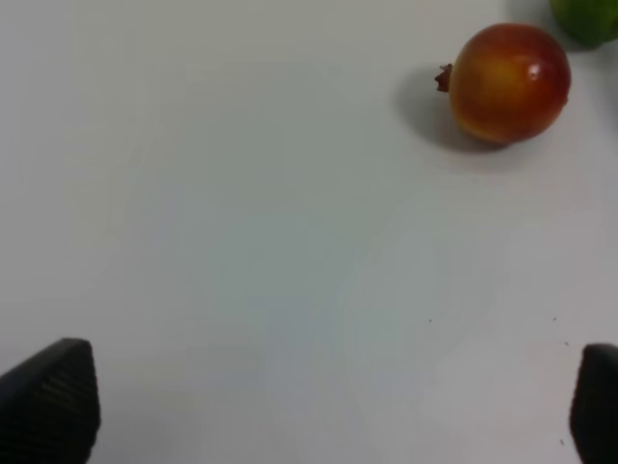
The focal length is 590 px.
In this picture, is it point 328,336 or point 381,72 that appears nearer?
point 328,336

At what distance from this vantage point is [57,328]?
0.38 meters

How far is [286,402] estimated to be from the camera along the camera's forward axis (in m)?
0.35

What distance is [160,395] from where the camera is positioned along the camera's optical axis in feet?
1.17

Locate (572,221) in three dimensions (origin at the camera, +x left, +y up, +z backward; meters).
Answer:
(-0.183, 0.005, -0.410)

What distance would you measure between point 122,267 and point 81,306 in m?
0.04

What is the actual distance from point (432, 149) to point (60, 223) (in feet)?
0.91

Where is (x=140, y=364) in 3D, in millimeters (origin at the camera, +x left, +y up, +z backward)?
(104, -85, -367)

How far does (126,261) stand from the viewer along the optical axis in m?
0.41

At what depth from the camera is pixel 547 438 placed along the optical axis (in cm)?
33.1

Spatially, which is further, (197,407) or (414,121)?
(414,121)

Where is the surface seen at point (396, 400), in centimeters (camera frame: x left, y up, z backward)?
(-5.2, -10.1, -34.7)

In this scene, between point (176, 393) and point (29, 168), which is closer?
point (176, 393)

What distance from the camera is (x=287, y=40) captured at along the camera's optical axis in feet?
1.64

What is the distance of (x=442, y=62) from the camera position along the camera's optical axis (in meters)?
0.48

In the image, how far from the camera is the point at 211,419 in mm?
347

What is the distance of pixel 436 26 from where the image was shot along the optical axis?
504 millimetres

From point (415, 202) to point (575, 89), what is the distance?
0.17 metres

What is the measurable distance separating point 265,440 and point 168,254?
5.66 inches

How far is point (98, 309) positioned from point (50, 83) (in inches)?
8.26

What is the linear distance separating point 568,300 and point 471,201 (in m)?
0.09
